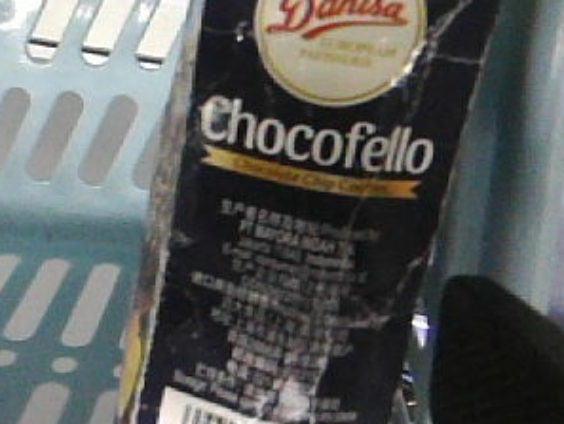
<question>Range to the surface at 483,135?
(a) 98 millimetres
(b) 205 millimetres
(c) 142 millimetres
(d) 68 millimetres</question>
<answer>c</answer>
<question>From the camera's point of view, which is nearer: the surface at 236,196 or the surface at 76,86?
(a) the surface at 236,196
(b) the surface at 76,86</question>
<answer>a</answer>
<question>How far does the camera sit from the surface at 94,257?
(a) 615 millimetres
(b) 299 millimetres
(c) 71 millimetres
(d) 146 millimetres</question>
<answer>b</answer>
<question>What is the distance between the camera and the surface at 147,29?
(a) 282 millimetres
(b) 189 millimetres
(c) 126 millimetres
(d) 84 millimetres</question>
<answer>a</answer>
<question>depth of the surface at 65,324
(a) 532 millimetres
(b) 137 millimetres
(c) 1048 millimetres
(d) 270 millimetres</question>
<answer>d</answer>
